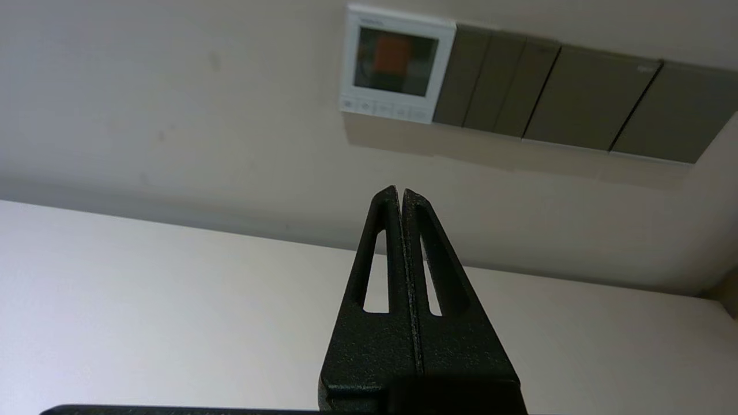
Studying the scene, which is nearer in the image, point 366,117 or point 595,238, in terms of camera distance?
point 366,117

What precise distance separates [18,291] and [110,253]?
8.0 cm

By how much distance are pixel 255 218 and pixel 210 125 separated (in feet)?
0.43

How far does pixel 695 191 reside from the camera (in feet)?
1.28

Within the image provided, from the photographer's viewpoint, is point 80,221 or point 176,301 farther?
point 80,221

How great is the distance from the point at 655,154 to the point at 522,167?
0.387 feet

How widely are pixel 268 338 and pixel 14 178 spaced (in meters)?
0.39

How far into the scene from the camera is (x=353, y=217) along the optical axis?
455 mm

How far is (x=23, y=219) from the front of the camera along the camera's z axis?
422mm

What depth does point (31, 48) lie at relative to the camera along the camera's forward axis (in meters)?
0.35

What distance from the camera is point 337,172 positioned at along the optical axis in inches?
16.28

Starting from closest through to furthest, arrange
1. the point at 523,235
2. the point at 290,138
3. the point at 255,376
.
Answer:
the point at 255,376
the point at 290,138
the point at 523,235

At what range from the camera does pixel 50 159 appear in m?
0.43

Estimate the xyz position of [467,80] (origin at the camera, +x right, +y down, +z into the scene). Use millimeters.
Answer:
(85, -114, 323)

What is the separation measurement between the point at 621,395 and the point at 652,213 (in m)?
0.20

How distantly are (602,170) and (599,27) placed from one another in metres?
0.15

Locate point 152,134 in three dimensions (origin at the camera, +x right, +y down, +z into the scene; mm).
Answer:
(-234, -84, 400)

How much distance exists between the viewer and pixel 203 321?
360mm

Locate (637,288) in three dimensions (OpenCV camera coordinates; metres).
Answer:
(0.356, 0.101, 0.494)

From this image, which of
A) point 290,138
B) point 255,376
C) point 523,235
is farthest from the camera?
point 523,235

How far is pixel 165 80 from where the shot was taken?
360 mm

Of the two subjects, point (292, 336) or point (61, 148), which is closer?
point (292, 336)

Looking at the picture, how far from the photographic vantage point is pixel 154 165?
16.79 inches
